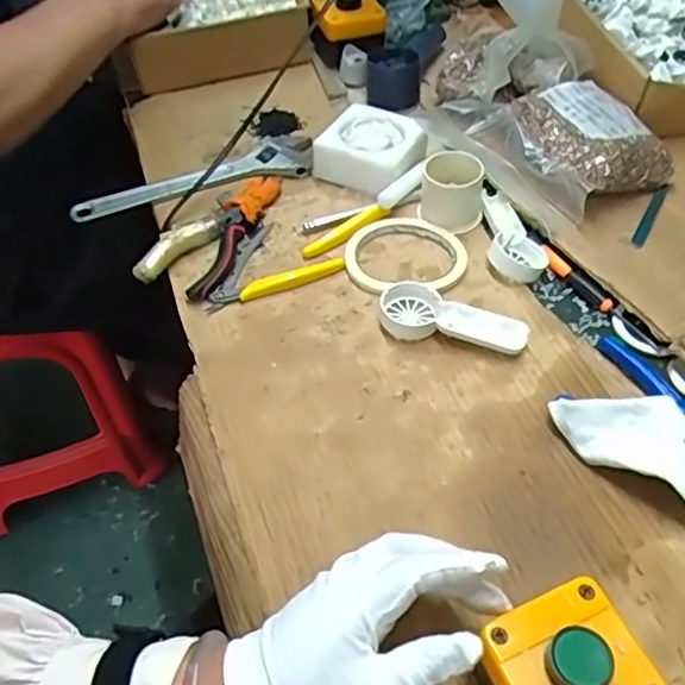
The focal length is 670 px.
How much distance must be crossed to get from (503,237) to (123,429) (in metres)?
0.782

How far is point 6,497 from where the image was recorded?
1.054m

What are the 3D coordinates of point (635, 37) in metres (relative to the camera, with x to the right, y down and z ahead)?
(0.281, -0.292, 0.644)

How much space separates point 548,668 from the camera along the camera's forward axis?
314mm

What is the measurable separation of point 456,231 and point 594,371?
0.571ft

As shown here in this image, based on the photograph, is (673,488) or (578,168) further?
(578,168)

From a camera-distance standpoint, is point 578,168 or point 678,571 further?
point 578,168

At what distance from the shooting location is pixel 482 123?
0.632 metres

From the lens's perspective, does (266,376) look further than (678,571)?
Yes

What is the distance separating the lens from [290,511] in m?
0.426

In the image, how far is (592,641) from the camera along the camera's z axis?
310 mm

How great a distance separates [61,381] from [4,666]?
3.234 ft

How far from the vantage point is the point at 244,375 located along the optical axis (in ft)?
1.632

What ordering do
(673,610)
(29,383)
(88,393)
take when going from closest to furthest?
1. (673,610)
2. (88,393)
3. (29,383)

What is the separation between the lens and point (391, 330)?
1.700 feet

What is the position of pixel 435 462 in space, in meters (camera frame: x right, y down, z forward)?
(0.062, 0.080, 0.450)

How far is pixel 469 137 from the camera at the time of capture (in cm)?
63.3

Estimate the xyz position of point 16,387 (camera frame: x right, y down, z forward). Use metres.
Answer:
(-0.613, 0.084, 1.263)

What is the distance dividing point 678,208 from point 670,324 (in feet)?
0.503

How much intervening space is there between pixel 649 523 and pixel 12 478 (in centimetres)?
94.4

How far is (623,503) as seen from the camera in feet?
1.399

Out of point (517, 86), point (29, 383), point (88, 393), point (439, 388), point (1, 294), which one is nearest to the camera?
point (439, 388)

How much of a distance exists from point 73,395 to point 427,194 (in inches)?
36.68
